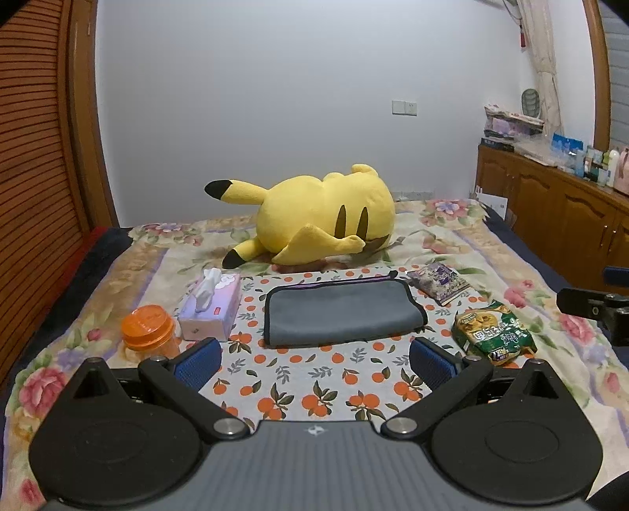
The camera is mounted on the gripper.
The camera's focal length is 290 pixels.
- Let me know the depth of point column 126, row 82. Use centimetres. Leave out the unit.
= 127
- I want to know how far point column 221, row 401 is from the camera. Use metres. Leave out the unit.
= 0.40
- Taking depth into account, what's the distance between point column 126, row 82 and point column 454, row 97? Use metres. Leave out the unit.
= 2.17
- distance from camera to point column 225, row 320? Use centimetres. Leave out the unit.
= 51
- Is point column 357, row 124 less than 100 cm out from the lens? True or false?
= false
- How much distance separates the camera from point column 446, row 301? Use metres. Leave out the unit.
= 0.60
